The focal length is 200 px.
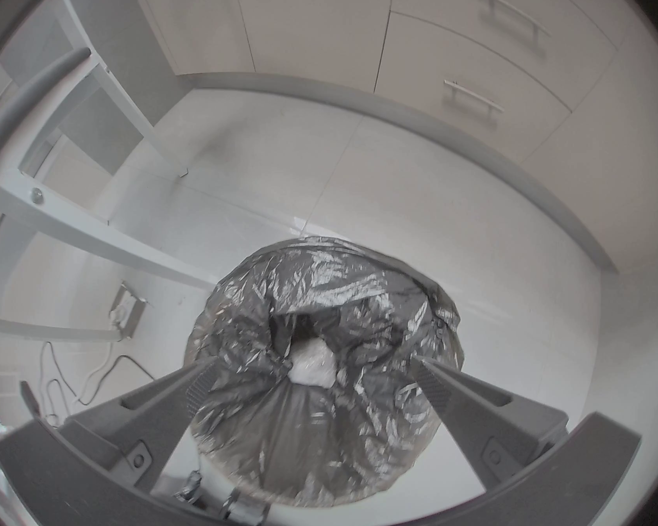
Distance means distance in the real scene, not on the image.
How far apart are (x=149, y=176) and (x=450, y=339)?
83.4 cm

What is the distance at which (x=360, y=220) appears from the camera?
462mm

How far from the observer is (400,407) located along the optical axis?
130 millimetres

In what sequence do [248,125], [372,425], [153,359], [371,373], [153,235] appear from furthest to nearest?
[248,125], [153,235], [153,359], [371,373], [372,425]

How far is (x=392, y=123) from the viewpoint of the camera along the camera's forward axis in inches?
21.99

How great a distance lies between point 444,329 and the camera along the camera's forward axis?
154 millimetres

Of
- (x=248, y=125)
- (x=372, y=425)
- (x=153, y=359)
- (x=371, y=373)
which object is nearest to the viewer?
(x=372, y=425)

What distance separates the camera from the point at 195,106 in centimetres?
56.4

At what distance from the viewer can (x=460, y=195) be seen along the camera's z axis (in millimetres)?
502

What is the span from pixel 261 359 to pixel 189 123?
825mm

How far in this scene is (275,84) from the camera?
536 mm

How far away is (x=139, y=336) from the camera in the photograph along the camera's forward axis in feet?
1.153

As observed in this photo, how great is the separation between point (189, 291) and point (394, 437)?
45.7 centimetres

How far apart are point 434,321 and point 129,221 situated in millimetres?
761

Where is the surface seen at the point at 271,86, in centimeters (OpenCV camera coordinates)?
(-19.0, -62.3, 54.9)

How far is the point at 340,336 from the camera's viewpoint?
181 mm

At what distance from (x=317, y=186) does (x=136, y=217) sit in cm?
54.8

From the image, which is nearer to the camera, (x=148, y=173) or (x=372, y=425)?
(x=372, y=425)

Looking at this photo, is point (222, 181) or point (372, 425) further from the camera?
point (222, 181)

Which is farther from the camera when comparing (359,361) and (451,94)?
(451,94)

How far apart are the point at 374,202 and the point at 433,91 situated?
12.66 inches

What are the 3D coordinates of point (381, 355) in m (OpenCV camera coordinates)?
(0.044, 0.075, 0.156)

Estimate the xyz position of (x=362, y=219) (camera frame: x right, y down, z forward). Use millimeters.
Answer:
(77, -101, 463)
